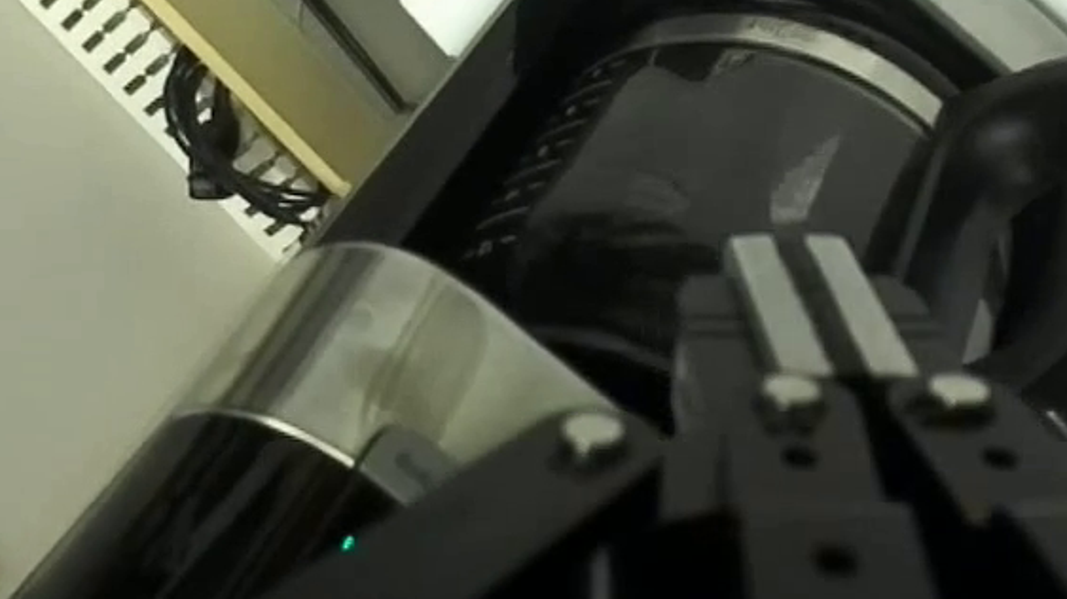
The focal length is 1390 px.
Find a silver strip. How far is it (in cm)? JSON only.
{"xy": [709, 29], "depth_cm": 38.8}
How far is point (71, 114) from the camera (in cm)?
61.3
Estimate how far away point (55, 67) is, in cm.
61.9
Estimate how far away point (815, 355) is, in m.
0.139
